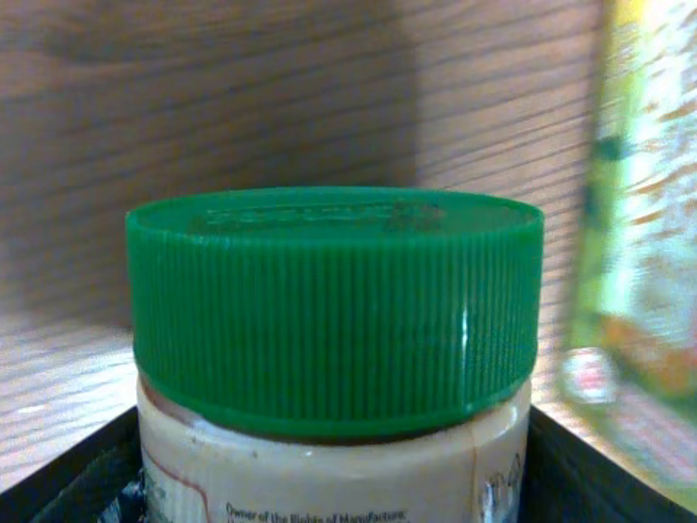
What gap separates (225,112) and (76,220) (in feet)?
0.13

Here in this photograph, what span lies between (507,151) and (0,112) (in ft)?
0.37

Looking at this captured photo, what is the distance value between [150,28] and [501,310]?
0.284 ft

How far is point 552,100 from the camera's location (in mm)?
117

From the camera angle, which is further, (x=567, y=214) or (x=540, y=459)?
(x=567, y=214)

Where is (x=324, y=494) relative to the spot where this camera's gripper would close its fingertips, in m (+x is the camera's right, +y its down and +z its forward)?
(0.002, -0.004, -0.035)

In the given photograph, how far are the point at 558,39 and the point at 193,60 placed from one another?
0.08m

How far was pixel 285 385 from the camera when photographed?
0.191ft

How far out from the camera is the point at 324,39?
101 mm

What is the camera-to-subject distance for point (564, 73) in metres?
0.12

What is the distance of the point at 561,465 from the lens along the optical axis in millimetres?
67

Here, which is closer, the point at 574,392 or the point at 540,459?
the point at 540,459

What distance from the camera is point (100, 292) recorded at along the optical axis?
10.6 centimetres

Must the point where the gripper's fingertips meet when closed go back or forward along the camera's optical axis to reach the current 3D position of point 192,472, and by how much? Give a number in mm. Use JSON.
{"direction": "back", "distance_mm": 31}

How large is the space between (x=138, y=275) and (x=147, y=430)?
0.077ft

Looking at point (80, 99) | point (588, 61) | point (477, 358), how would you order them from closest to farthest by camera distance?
point (477, 358), point (80, 99), point (588, 61)

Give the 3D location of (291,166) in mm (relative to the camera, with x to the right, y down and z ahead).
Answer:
(-13, -22, 108)

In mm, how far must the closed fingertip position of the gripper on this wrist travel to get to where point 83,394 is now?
62

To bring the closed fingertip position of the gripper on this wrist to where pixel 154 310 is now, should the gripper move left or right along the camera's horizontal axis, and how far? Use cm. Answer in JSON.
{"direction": "left", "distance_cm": 2.2}

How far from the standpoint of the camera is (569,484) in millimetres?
65

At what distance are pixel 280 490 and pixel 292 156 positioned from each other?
7.1 centimetres

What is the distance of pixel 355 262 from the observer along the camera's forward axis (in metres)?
0.06

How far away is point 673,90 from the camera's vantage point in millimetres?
97

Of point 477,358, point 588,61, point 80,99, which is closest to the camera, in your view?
point 477,358

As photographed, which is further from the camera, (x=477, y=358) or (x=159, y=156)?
(x=159, y=156)

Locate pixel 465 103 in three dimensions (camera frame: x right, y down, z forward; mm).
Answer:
(27, -37, 112)

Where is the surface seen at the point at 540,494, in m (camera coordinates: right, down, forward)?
(0.029, 0.036, 0.073)
